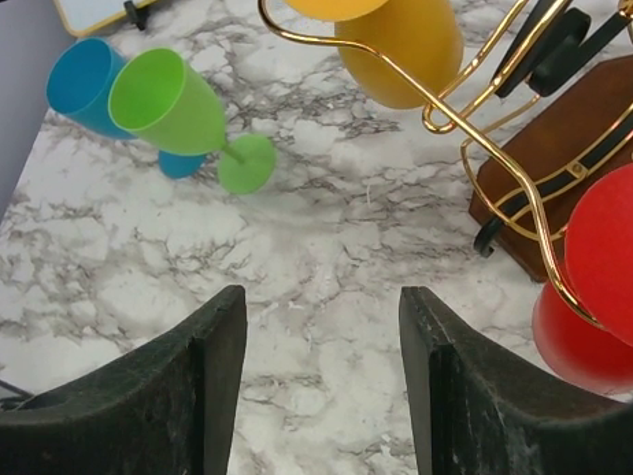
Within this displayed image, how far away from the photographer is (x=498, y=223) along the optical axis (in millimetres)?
390

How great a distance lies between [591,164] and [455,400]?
0.410 meters

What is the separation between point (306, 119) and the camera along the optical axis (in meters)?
0.604

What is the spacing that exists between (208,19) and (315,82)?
209 mm

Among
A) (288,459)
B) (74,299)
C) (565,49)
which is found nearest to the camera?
(565,49)

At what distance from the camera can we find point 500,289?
463mm

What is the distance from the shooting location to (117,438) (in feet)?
0.212

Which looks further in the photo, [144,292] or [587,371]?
[144,292]

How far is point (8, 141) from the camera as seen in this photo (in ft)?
2.639

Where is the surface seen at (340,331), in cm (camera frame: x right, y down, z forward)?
(2.3, 9.0, 51.5)

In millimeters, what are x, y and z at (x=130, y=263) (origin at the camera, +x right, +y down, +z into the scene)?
(-219, 31, 650)

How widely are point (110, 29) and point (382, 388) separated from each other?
0.648 m

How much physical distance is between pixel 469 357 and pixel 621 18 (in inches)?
10.67

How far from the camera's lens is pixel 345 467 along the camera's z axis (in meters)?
0.477

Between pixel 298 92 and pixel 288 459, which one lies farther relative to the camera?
pixel 298 92

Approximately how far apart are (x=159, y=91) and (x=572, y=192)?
0.390 m

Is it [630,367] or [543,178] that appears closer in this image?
[630,367]

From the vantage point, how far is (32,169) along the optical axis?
30.67 inches

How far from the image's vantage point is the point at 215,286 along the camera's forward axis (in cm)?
59.0

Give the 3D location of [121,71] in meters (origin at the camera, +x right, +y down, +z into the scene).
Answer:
(-0.178, -0.151, 0.499)

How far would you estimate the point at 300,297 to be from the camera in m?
0.543

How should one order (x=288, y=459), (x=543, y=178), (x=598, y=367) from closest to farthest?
1. (x=598, y=367)
2. (x=543, y=178)
3. (x=288, y=459)

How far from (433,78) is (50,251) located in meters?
0.579
